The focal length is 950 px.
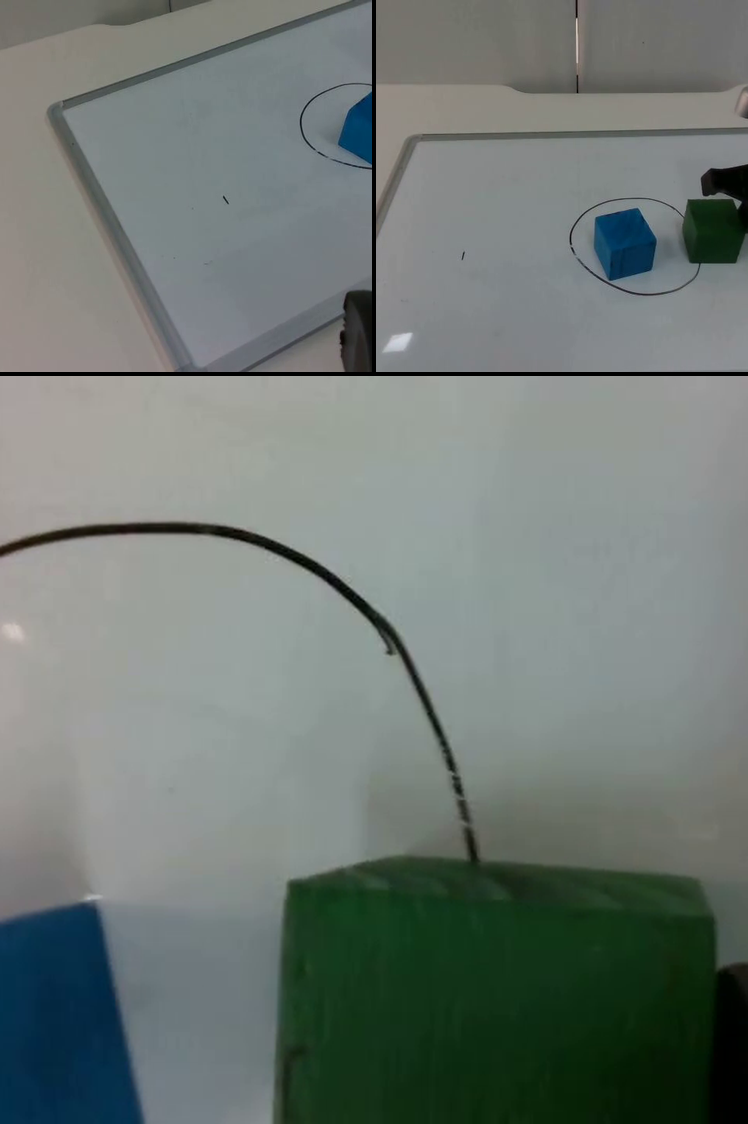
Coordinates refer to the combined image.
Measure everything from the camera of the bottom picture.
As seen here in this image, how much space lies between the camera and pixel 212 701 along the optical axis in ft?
0.561

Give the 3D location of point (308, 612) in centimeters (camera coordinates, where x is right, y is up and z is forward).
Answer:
(-1.1, 2.4, 16.6)

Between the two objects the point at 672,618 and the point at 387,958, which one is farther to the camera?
the point at 672,618

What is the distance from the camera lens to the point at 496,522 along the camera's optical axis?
0.158 meters

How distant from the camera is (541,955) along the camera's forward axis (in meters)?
0.106

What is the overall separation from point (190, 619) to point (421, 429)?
5.2 cm

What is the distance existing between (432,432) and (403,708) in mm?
46

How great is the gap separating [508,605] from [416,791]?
34 mm

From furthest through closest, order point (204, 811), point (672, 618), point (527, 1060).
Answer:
1. point (204, 811)
2. point (672, 618)
3. point (527, 1060)

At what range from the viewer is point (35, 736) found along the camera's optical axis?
18.1cm

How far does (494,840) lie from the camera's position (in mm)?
155

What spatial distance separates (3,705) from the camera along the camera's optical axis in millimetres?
183

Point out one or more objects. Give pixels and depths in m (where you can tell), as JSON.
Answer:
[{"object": "blue cube", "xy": [10, 1021], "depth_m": 0.145}, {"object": "black drawn ring", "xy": [229, 532]}, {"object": "green cube", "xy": [493, 1001], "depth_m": 0.106}]

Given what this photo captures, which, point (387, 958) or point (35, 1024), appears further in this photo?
point (35, 1024)

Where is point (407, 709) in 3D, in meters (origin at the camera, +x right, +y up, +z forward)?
(0.006, 0.007, 0.161)

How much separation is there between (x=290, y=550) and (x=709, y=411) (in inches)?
2.81

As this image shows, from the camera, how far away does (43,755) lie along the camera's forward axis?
0.180m

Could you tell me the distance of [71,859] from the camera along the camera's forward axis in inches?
6.99
